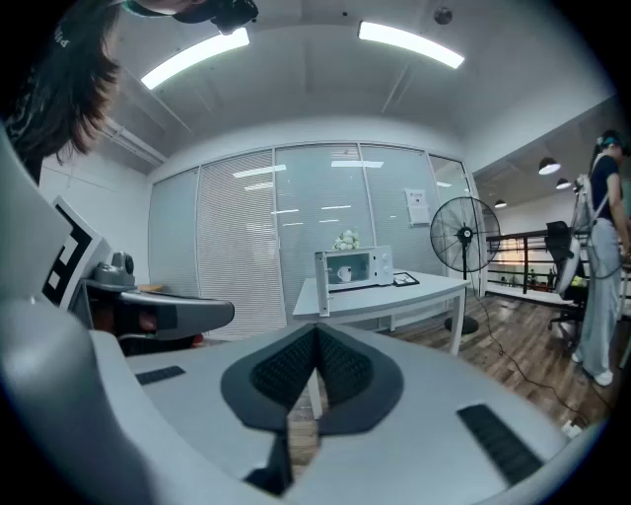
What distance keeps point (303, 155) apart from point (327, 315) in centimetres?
180.4

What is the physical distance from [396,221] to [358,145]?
1088 mm

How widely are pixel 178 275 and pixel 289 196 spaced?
1809 millimetres

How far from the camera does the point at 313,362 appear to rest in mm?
96

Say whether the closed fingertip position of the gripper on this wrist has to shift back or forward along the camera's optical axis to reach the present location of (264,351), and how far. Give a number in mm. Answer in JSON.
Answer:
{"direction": "back", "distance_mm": 43}

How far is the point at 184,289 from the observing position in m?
1.573

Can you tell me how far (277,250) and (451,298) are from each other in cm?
153.7

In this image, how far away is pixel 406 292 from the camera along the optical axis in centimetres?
70.4

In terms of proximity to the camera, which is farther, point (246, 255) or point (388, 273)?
point (246, 255)

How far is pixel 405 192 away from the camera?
5.385 ft

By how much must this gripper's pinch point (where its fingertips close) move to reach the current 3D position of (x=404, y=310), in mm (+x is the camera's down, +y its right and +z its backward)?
(230, 433, -513)

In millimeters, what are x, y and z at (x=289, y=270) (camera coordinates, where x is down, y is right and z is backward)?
(217, -280, -1594)

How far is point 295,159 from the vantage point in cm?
163.6

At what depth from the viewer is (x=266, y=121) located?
1646mm

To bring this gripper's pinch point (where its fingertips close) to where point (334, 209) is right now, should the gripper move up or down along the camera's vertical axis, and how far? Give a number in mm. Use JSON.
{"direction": "up", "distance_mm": 513}

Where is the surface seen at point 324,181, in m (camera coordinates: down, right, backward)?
(-0.796, 0.112, -1.630)

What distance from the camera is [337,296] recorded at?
802mm

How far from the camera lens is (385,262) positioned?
87.2 cm

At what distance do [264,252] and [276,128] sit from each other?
1.660m

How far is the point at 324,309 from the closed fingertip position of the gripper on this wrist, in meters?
0.456

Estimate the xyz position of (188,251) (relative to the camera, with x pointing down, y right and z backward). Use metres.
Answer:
(0.003, -1.634, -1.589)

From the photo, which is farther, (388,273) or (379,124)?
(379,124)

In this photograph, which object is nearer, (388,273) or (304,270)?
(388,273)

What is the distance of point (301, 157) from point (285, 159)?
19.4cm

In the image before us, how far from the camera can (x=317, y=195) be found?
1624mm
